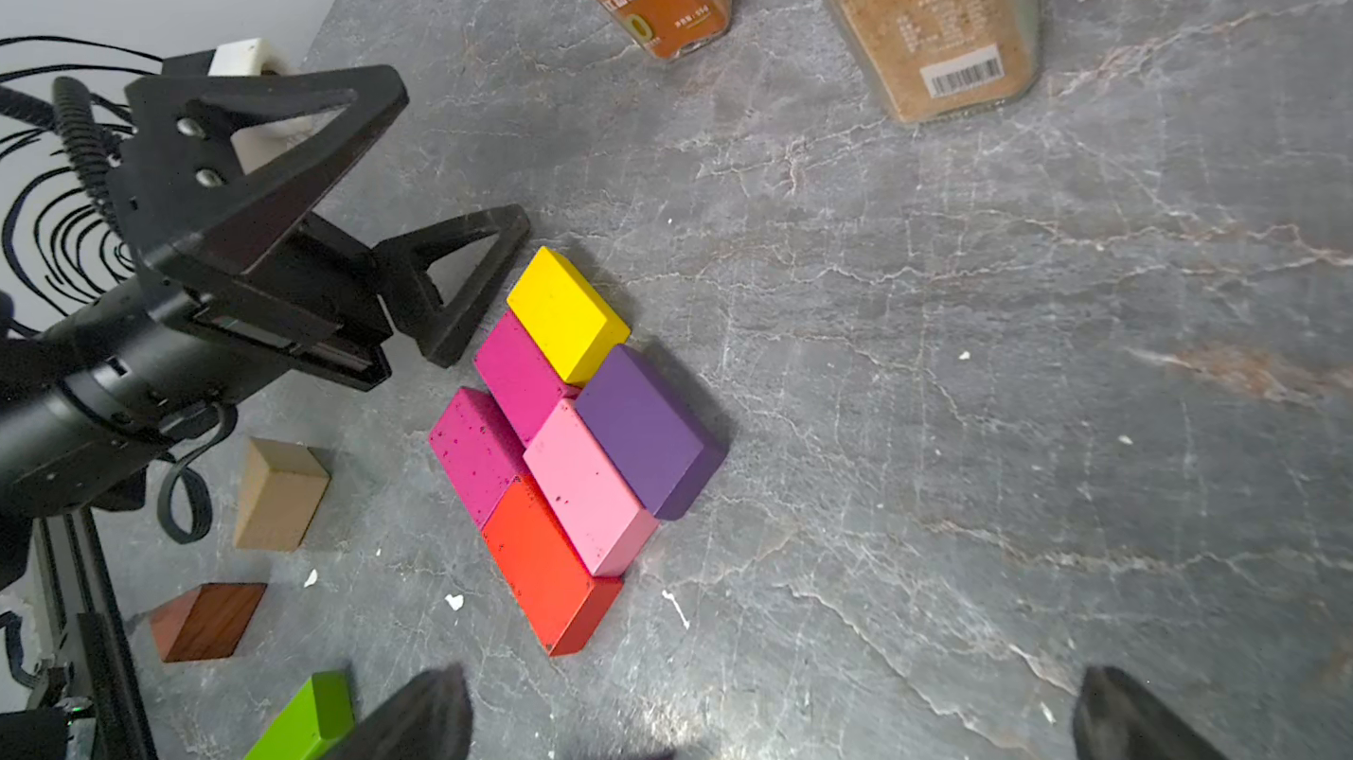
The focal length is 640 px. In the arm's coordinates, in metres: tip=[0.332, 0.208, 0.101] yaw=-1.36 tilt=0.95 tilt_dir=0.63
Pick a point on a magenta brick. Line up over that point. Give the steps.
Magenta brick: pixel (516, 369)
Spot straight below the gripper: (947, 658)
Gap right in the picture ≈ -0.168 m
Gap up in the picture ≈ 0.097 m
Picture right, in the arm's axes = (cos(yaw), sin(yaw)) = (cos(-1.36), sin(-1.36)) = (0.209, -0.978)
Picture up, in the arm's axes = (-sin(yaw), cos(yaw)) = (0.978, 0.209)
Move = gap right × picture right + gap up × picture up = -0.168 × (0.209, -0.978) + 0.097 × (0.978, 0.209) = (0.060, 0.185) m
New position = tip + move = (0.332, 0.208) + (0.060, 0.185) = (0.392, 0.393) m
Distance to move = √(0.060² + 0.185²) = 0.194 m
Lined up already (within 0.02 m)? 0.194 ≥ 0.02, so no
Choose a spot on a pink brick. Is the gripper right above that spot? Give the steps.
Pink brick: pixel (604, 519)
Spot straight below the gripper: (947, 658)
Gap right in the picture ≈ -0.112 m
Gap up in the picture ≈ 0.037 m
Picture right, in the arm's axes = (cos(yaw), sin(yaw)) = (cos(-1.36), sin(-1.36)) = (0.209, -0.978)
Picture up, in the arm's axes = (-sin(yaw), cos(yaw)) = (0.978, 0.209)
Move = gap right × picture right + gap up × picture up = -0.112 × (0.209, -0.978) + 0.037 × (0.978, 0.209) = (0.013, 0.117) m
New position = tip + move = (0.332, 0.208) + (0.013, 0.117) = (0.345, 0.325) m
Distance to move = √(0.013² + 0.117²) = 0.118 m
Lined up (within 0.02 m)? 0.118 ≥ 0.02, so no
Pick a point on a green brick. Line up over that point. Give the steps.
Green brick: pixel (313, 720)
Spot straight below the gripper: (947, 658)
Gap right in the picture ≈ -0.269 m
Gap up in the picture ≈ -0.032 m
Picture right, in the arm's axes = (cos(yaw), sin(yaw)) = (cos(-1.36), sin(-1.36)) = (0.209, -0.978)
Picture up, in the arm's axes = (-sin(yaw), cos(yaw)) = (0.978, 0.209)
Move = gap right × picture right + gap up × picture up = -0.269 × (0.209, -0.978) + (-0.032) × (0.978, 0.209) = (-0.088, 0.256) m
New position = tip + move = (0.332, 0.208) + (-0.088, 0.256) = (0.244, 0.464) m
Distance to move = √((-0.088)² + 0.256²) = 0.271 m
Lined up already (within 0.02 m)? 0.271 ≥ 0.02, so no
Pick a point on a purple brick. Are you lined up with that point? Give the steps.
Purple brick: pixel (661, 448)
Spot straight below the gripper: (947, 658)
Gap right in the picture ≈ -0.088 m
Gap up in the picture ≈ 0.058 m
Picture right, in the arm's axes = (cos(yaw), sin(yaw)) = (cos(-1.36), sin(-1.36)) = (0.209, -0.978)
Picture up, in the arm's axes = (-sin(yaw), cos(yaw)) = (0.978, 0.209)
Move = gap right × picture right + gap up × picture up = -0.088 × (0.209, -0.978) + 0.058 × (0.978, 0.209) = (0.038, 0.098) m
New position = tip + move = (0.332, 0.208) + (0.038, 0.098) = (0.370, 0.306) m
Distance to move = √(0.038² + 0.098²) = 0.105 m
Lined up (within 0.02 m)? 0.105 ≥ 0.02, so no
